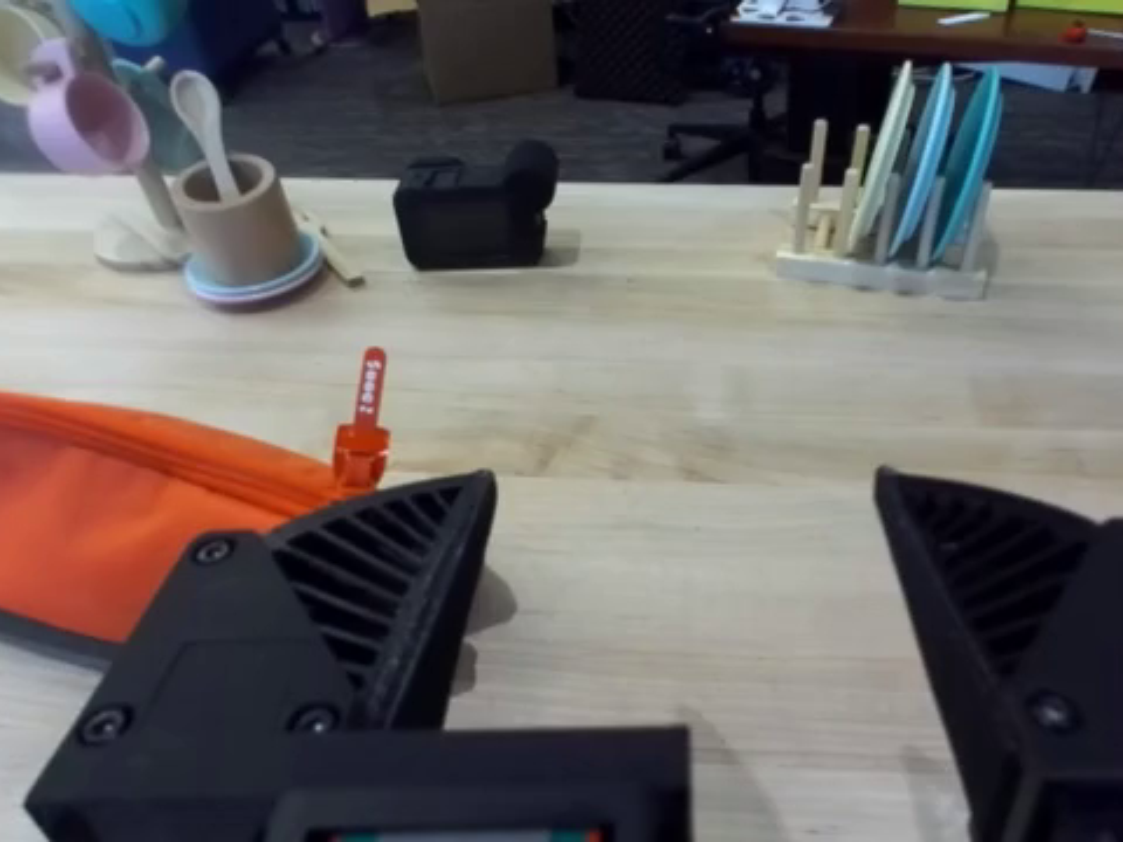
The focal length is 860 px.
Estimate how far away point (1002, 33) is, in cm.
123.8
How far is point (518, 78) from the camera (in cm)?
318.1
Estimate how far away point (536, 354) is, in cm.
48.1
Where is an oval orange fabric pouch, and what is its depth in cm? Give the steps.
Position in the image: (69, 489)
Endpoints: (99, 642), (132, 410)
Apparent span = sqrt((132 - 99)^2 + (642 - 410)^2) = 234 px
Real span ≈ 8.3 cm
Distance from the camera = focal length * real span / apparent span = 860 * 8.3 / 234 = 30.5 cm
